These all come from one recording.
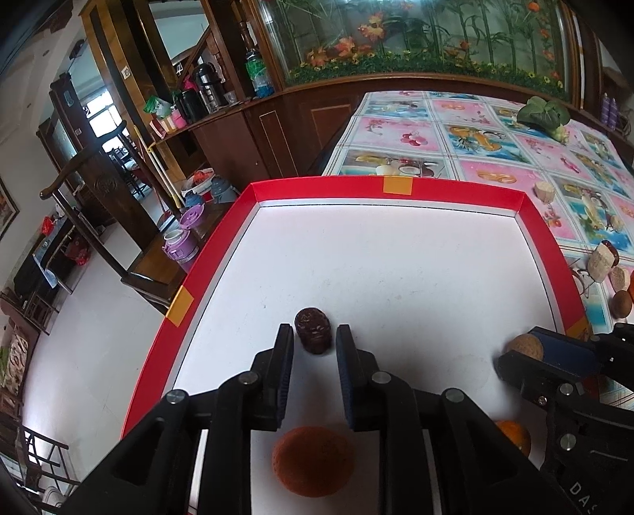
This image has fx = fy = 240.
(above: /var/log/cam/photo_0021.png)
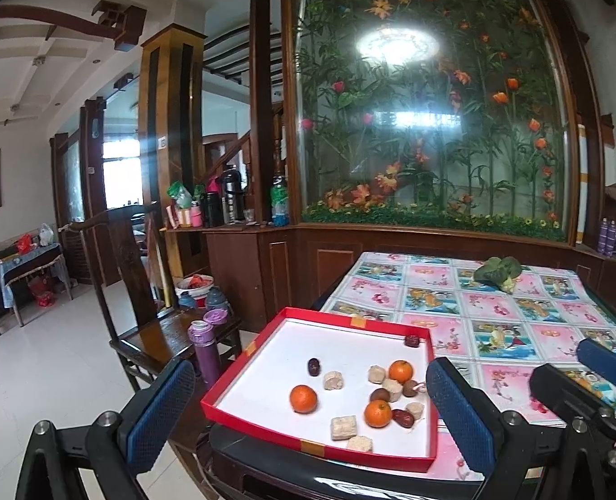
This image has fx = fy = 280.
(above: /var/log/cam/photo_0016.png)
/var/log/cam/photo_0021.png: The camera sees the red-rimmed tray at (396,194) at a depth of 0.196 m.
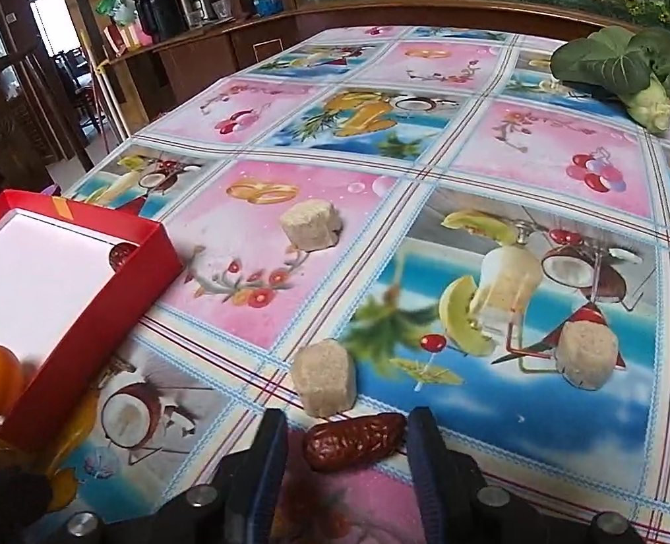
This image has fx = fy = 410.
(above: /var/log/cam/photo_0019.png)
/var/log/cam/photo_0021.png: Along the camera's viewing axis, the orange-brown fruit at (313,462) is 0.072 m out.
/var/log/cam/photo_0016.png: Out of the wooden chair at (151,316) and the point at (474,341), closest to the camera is the point at (474,341).
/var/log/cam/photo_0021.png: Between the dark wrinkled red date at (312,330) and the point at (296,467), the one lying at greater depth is the dark wrinkled red date at (312,330).
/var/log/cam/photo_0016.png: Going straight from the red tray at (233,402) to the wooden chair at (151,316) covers 0.953 m.
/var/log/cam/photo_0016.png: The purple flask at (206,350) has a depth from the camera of 0.635 m.
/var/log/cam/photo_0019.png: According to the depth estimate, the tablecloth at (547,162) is 0.221 m from the camera.
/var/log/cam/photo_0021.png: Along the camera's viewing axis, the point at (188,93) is 1.064 m out.
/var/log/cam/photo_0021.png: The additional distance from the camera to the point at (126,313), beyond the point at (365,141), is 1.029 m.
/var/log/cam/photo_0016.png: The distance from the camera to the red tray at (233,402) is 0.297 m.
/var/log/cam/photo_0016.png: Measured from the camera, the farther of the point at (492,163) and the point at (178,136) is the point at (178,136).
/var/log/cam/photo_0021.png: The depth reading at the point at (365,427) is 0.065 m.
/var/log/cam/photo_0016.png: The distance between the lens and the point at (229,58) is 3.131 m.
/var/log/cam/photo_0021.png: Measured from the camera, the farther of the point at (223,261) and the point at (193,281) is the point at (223,261).
